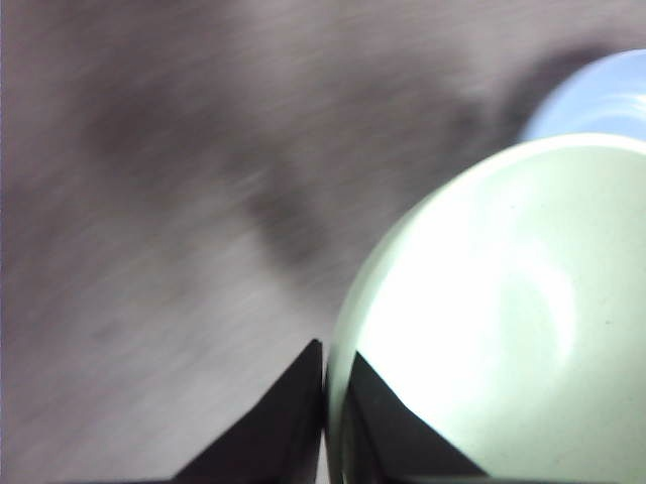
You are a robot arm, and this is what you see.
1. What's the z-distance of the spot at (51, 358) from the camera, in inches?
7.6 in
2. does the bowl seen at (505, 323) exceed 4 in in distance from the camera
yes
3. Tell which is farther away: the spot at (502, 188) or the spot at (344, 363).
the spot at (502, 188)
4. farther from camera: the spot at (14, 129) or the spot at (630, 20)?
the spot at (630, 20)
5. How much distance separates the camera from the spot at (616, 62), in inches?
9.3 in
6. If I'm looking through this camera, how far away is the spot at (311, 89), in inches?
8.7 in
7. How distant is the spot at (311, 89) from the bowl seen at (505, 323), in inches?
5.4 in
